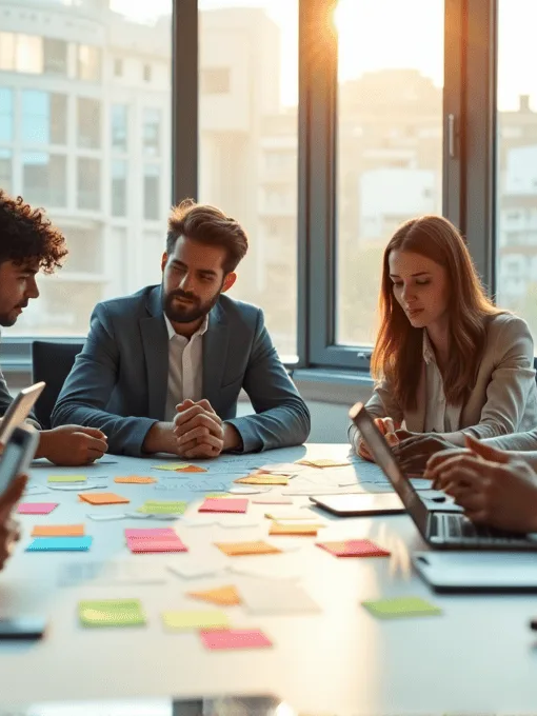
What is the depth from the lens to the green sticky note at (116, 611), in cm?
133.2
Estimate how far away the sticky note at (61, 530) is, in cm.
182.3
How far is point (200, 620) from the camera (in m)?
1.303
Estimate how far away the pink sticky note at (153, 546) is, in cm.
170.5
